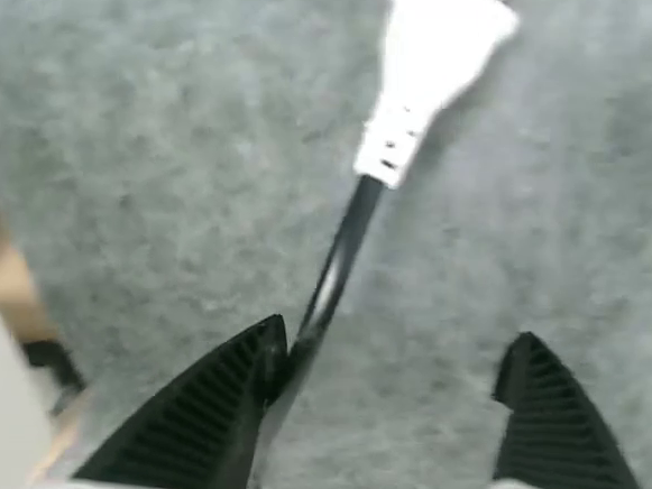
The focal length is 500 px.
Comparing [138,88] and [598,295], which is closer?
[138,88]

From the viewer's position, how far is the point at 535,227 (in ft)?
0.417

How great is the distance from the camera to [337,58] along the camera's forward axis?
0.111 metres

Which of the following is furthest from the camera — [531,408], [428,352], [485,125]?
[428,352]

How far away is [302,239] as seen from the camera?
12.9 cm

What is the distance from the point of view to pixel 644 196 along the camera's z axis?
123mm

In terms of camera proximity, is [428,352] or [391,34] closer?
[391,34]

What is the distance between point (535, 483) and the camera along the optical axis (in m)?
0.078

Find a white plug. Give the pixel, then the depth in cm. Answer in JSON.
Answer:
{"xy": [441, 51], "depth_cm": 10.7}

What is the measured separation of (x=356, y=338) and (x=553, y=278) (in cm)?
5.5

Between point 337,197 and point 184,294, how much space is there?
0.049 m

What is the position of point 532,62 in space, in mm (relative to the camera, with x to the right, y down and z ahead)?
(45, -39, 111)

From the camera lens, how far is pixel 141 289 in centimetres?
13.6

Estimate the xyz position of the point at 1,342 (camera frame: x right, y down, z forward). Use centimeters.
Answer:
(-7.5, 2.3, 11.7)

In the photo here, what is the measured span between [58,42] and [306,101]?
54 mm

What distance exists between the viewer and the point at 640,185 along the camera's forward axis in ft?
0.400

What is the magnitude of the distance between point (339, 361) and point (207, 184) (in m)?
0.062

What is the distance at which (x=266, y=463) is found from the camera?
0.537 ft
